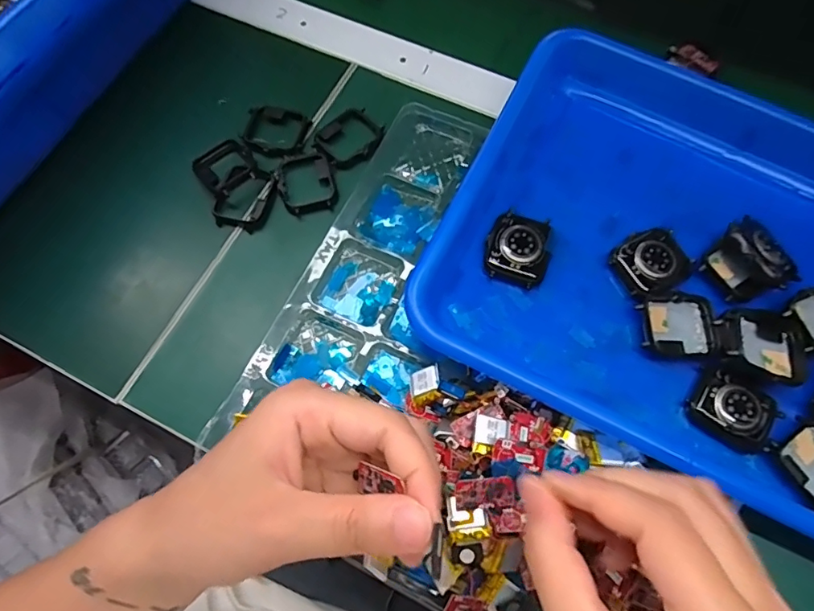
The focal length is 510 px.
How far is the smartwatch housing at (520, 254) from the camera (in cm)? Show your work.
Opposite edges: (528, 217), (507, 282)
Real size ≈ 4.0 cm
Apparent size = √((528 - 507)² + (282 - 217)²) = 68 px
Distance from the camera = focal length · real size / apparent size = 510 · 4.0 / 68 = 30.0 cm
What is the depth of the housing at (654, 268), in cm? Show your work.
Opposite edges: (621, 283), (678, 243)
Real size ≈ 4.1 cm
Apparent size = √((678 - 621)² + (283 - 243)²) = 70 px
Distance from the camera = focal length · real size / apparent size = 510 · 4.1 / 70 = 29.9 cm
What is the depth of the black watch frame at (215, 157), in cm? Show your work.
Opposite edges: (200, 182), (246, 147)
Real size ≈ 4.0 cm
Apparent size = √((246 - 200)² + (182 - 147)²) = 58 px
Distance from the camera = focal length · real size / apparent size = 510 · 4.0 / 58 = 35.2 cm
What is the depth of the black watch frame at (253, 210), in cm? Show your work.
Opposite edges: (214, 203), (272, 203)
Real size ≈ 3.9 cm
Apparent size = 272 - 214 = 58 px
Distance from the camera = focal length · real size / apparent size = 510 · 3.9 / 58 = 34.3 cm
